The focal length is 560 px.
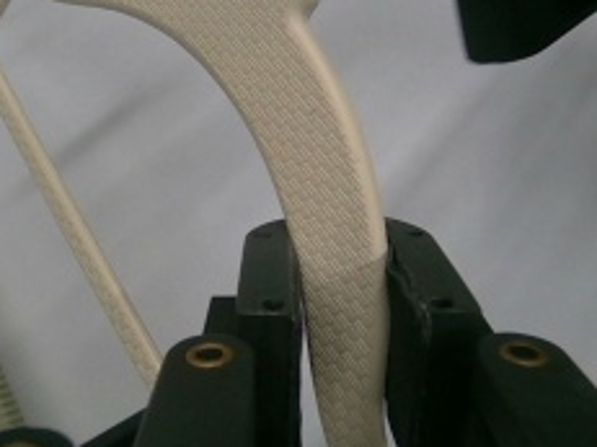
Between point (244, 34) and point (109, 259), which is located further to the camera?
point (109, 259)

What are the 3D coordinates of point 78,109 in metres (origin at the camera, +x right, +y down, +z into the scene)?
(-0.079, -0.041, 0.199)

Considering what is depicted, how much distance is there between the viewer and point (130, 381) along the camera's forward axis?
0.154 meters

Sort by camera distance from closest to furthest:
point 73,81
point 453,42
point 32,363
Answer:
1. point 32,363
2. point 73,81
3. point 453,42

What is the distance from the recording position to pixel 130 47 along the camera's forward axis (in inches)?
8.58

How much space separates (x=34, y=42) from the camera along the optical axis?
21.2 cm

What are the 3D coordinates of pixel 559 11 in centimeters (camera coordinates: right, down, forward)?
(4.5, -3.6, 9.8)

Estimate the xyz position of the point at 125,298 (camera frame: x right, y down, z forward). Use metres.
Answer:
(-0.051, 0.022, 0.162)

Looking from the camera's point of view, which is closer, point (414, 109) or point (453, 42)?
point (414, 109)

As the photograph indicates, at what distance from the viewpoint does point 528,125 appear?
0.753 ft

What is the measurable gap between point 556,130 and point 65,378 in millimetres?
202

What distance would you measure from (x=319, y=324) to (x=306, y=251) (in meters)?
0.012

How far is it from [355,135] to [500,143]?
6.11 inches

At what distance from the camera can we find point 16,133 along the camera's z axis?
18.2 cm

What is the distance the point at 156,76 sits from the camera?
0.213 meters

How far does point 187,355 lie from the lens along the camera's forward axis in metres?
0.068

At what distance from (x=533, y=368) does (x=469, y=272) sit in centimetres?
12.7

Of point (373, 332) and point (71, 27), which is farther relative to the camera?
point (71, 27)

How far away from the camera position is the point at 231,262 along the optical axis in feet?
0.584

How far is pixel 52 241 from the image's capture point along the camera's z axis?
0.172 metres

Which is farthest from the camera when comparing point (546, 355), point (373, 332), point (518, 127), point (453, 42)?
point (453, 42)

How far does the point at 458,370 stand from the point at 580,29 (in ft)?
0.810
